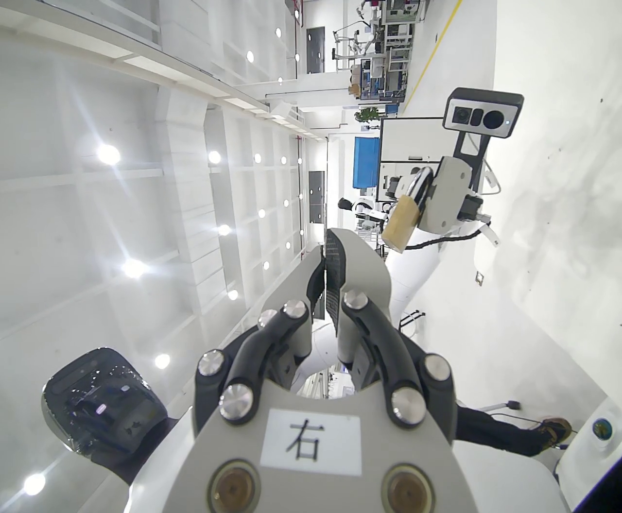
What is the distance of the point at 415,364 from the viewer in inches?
3.09

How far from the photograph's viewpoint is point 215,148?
459.0 cm

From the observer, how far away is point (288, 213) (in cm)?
743.7

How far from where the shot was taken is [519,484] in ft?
0.92

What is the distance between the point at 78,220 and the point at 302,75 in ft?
21.33

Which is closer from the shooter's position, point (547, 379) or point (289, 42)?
point (547, 379)

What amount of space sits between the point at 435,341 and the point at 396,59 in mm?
6446

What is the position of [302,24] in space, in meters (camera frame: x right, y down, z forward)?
(-0.582, -6.659, 6.572)

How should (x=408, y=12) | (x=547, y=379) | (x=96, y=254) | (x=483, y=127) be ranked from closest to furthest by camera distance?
(x=483, y=127)
(x=547, y=379)
(x=96, y=254)
(x=408, y=12)

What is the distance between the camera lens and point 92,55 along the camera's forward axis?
7.253 feet

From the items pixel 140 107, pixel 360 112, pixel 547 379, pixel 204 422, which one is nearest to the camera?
pixel 204 422

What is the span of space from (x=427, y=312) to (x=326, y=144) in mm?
5918

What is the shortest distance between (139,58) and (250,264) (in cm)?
438.9

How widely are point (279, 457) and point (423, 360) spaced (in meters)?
0.05

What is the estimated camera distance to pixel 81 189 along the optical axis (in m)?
2.53

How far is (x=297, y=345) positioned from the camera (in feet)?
0.30

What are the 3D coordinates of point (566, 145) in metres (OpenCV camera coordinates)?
(0.330, -0.139, 0.298)

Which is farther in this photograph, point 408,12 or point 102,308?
point 408,12

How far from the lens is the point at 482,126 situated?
25.2 centimetres

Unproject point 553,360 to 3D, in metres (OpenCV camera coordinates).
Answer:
(1.140, 0.562, 1.092)

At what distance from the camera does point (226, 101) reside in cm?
436.6

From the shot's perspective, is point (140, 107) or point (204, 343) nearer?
point (140, 107)

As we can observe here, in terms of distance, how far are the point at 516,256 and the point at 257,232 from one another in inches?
240.82
